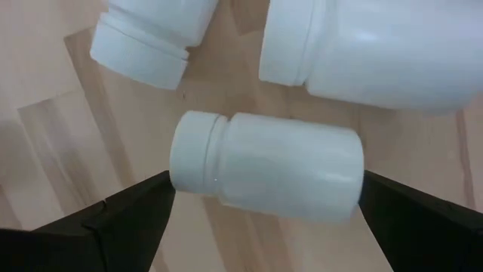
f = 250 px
Held up as a printed transparency and seen from its reverse side, which side of the cap at (133, 52) would the bottle at (279, 166) be on, left or right?
Left
If this photo were rotated 180 degrees, would the bottle at (279, 166) end up to the right or left of the cap at (133, 52)?
Left
Cropping in from just one edge, from which edge, bottom or top, would the bottle at (279, 166) survive longer than the cap at (133, 52)?
Top
